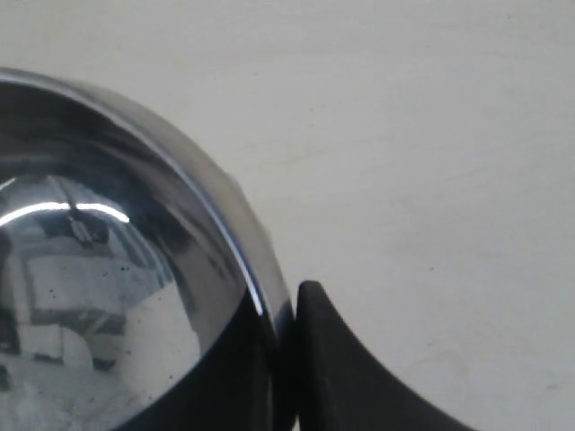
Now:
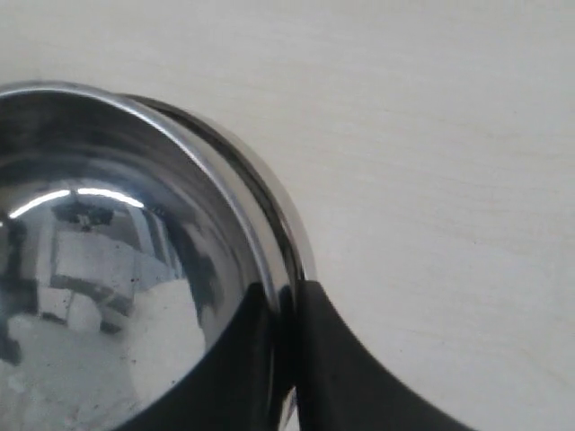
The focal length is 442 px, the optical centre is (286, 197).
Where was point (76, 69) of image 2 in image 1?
out of view
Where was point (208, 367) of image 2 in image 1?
on the gripper
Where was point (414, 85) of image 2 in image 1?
hidden
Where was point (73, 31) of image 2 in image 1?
out of view
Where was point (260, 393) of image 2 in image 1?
on the gripper
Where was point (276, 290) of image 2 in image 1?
on the gripper
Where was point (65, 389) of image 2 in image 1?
out of view
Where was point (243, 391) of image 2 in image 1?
on the gripper
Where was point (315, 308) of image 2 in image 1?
on the gripper
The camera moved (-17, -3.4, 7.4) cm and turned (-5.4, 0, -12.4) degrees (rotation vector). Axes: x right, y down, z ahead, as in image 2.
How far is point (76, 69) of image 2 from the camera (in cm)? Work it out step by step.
Same point in image 1: out of view, so can't triangulate
Depth ≈ 22.1 cm
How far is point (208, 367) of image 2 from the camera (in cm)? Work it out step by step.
Same point in image 1: it moves with the camera, so can't triangulate
Depth ≈ 7.7 cm
